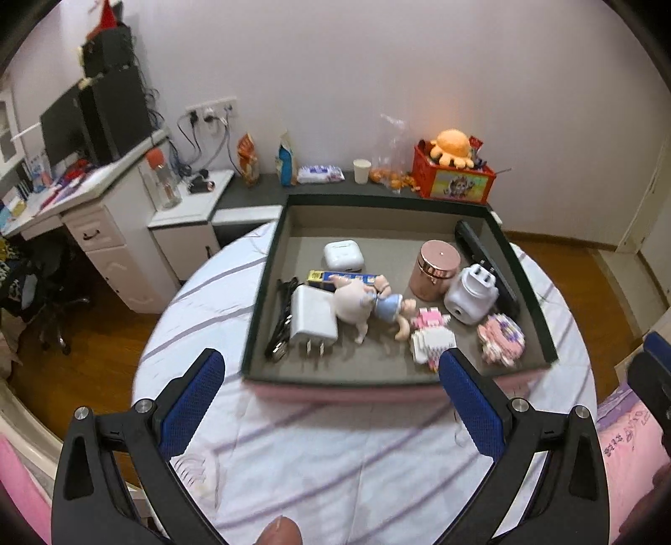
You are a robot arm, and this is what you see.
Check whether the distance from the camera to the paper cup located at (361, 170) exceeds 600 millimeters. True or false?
true
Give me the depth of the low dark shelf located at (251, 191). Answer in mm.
1025 millimeters
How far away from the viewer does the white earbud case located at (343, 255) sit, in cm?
30 centimeters
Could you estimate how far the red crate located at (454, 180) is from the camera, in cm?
91 centimeters
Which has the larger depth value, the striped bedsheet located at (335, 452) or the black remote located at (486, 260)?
the black remote
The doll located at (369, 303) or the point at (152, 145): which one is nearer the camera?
the doll located at (369, 303)
